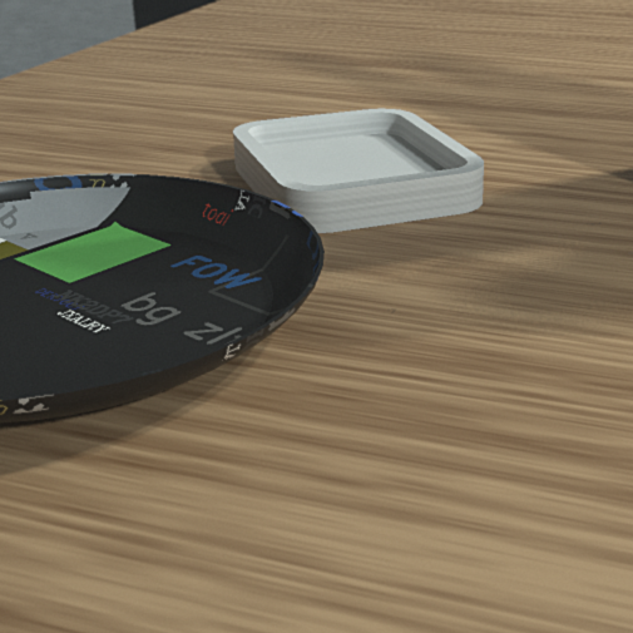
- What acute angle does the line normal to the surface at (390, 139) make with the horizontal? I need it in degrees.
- 88 deg
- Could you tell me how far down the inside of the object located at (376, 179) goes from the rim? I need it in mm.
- 8 millimeters
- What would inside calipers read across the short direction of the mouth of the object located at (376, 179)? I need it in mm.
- 57 millimeters
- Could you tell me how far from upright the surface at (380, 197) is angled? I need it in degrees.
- 0 deg
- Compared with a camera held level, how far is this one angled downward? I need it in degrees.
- 26 deg
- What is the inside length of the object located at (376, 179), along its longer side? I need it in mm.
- 71 millimeters
